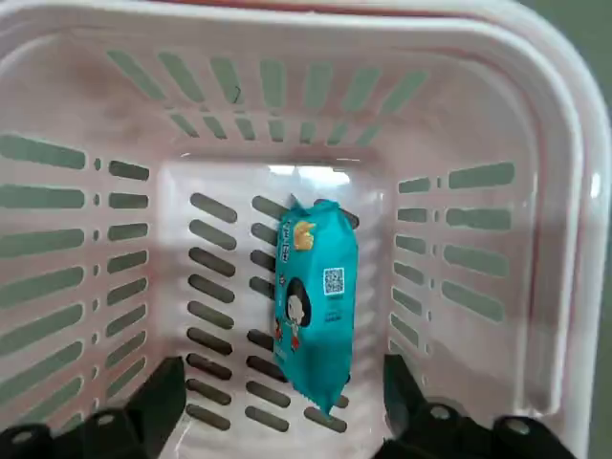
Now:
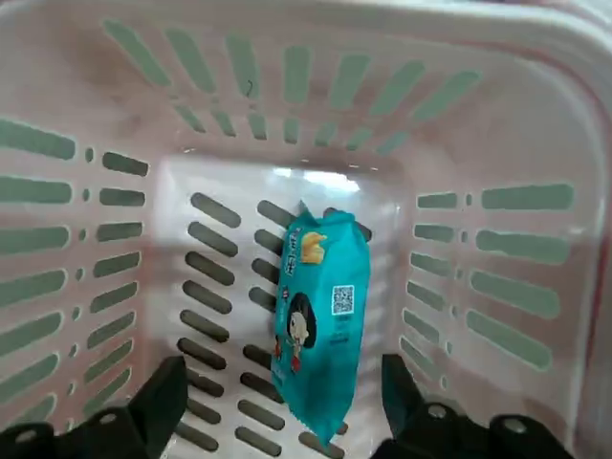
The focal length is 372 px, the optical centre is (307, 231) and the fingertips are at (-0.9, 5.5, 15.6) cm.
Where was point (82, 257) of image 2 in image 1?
[97, 255]
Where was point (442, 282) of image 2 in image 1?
[421, 259]
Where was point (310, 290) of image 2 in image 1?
[304, 275]
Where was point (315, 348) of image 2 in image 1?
[311, 326]
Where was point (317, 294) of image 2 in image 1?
[310, 277]
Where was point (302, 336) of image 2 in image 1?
[299, 316]
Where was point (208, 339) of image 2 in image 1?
[215, 327]
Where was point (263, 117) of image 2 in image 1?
[250, 120]
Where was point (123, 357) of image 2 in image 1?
[139, 346]
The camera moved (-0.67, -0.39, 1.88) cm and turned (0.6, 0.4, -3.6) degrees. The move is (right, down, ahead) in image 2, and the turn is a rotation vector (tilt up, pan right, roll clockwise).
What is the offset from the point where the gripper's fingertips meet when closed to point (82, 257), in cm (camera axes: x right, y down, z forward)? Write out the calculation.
In image 1: (97, 255)
Lens distortion: small
With the camera's turn undone = (97, 255) rotated by (-0.6, -0.4, 3.6) degrees = (92, 246)
Parallax in y = 246 - 257 = -11 px
Pixels from centre = 246 - 231 = 15 px
Depth = (focal length × move down - pixels from centre × move ahead) / parallax = (372 × (-0.39) - 15 × 1.88) / (-11) = (-145.08 - 28.2) / (-11) = -173.28 / (-11) = 15.8 cm
Right of the camera = (x - centre x) × depth / focal length = (82 - 307) × 15.8 / 372 = -9.6 cm
Down from the camera = (y - centre y) × depth / focal length = (257 - 231) × 15.8 / 372 = 1.1 cm
From the fingertips = (right, down, depth) - fingertips = (-9.6, 1.1, 15.8) - (-0.9, 5.5, 15.6) = (-8.7, -4.4, 0.2) cm
Would the fingertips close on that exact spot? no
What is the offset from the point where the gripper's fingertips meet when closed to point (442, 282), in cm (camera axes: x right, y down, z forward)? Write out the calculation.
In image 1: (421, 259)
Lens distortion: small
With the camera's turn undone = (421, 259) rotated by (-0.6, -0.4, 3.6) degrees = (416, 270)
Parallax in x = 416 - 442 = -26 px
Pixels from centre = 416 - 307 = 109 px
Depth = (focal length × move right - pixels from centre × move ahead) / parallax = (372 × (-0.67) - 109 × 1.88) / (-26) = (-249.24 - 204.92) / (-26) = -454.16 / (-26) = 17.5 cm
Right of the camera = (x - centre x) × depth / focal length = (442 - 307) × 17.5 / 372 = 6.4 cm
Down from the camera = (y - centre y) × depth / focal length = (282 - 231) × 17.5 / 372 = 2.4 cm
From the fingertips = (right, down, depth) - fingertips = (6.4, 2.4, 17.5) - (-0.9, 5.5, 15.6) = (7.3, -3.1, 1.9) cm
Would the fingertips close on that exact spot? no
